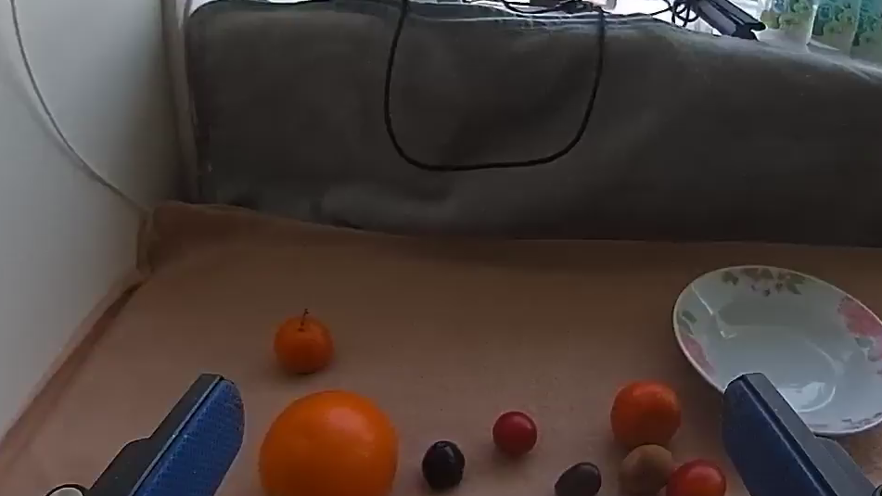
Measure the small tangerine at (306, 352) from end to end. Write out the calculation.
Real size ≈ 3.9 cm
Edges: (289, 317), (316, 373)
Apparent size = sqrt((316 - 289)^2 + (373 - 317)^2) = 62 px
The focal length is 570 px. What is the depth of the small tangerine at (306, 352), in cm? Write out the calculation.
Depth = focal length * real size / apparent size = 570 * 3.9 / 62 = 35.9 cm
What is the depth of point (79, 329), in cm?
33.1
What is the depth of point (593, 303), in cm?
42.0
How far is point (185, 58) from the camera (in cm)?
42.2
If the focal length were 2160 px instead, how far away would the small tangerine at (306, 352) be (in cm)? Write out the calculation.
Depth = focal length * real size / apparent size = 2160 * 3.9 / 62 = 135.9 cm
